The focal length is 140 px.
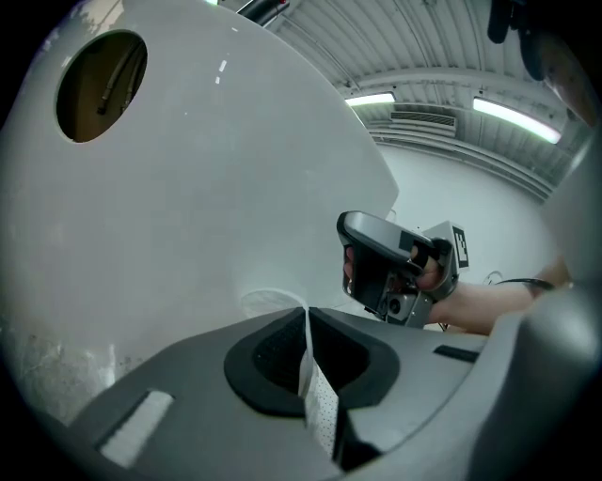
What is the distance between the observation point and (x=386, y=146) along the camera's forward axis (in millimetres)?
2796

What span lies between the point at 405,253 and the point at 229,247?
0.200 meters

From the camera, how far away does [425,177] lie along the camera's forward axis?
2126 mm

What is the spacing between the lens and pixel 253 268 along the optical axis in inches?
8.22

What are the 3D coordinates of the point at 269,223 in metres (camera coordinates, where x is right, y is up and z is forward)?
(-0.044, 0.022, 0.187)

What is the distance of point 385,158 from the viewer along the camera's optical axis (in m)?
2.802

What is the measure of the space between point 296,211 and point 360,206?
6.50 inches

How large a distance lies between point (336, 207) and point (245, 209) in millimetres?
158

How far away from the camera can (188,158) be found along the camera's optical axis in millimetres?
104

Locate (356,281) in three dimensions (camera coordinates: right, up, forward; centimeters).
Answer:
(6.5, -5.1, 16.1)

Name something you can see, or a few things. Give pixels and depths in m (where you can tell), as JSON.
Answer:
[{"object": "bathtub wall", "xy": [188, 188], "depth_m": 0.117}, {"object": "thin dotted mat", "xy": [320, 405]}]

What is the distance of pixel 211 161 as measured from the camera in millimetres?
118

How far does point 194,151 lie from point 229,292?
19.8 cm

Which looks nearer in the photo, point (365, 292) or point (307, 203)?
point (365, 292)

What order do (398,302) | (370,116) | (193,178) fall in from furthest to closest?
(370,116)
(398,302)
(193,178)

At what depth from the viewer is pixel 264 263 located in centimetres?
21.7

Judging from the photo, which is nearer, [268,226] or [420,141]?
[268,226]

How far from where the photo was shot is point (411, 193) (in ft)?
7.634
